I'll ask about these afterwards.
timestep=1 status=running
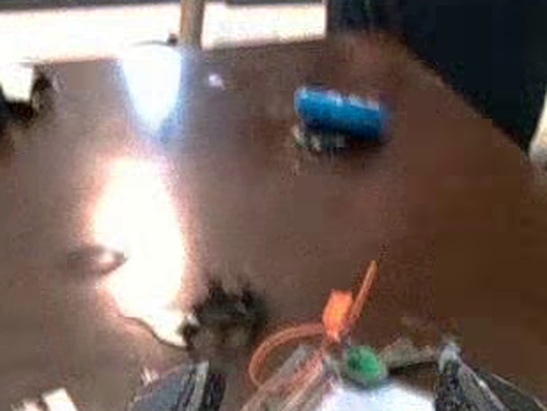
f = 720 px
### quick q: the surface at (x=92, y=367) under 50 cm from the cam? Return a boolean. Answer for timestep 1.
true

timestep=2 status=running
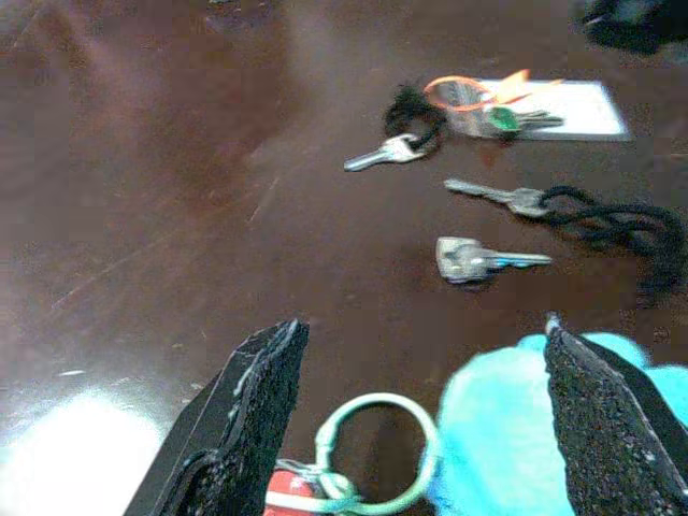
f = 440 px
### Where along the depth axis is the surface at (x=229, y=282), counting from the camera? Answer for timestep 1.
39.9 cm

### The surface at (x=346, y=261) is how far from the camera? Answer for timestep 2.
20.0 cm

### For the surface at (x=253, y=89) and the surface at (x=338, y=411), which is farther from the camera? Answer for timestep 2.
the surface at (x=253, y=89)

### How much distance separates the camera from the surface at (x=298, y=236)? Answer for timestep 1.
44.2 cm

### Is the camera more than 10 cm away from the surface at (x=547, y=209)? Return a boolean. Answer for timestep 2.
true

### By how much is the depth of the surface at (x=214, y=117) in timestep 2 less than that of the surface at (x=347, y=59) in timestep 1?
51.8 cm

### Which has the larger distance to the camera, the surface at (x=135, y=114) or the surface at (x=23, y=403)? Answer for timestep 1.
the surface at (x=135, y=114)

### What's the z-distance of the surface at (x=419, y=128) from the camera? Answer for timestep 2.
26.0 cm

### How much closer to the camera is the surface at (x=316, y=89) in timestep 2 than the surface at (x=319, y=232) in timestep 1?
16.8 cm

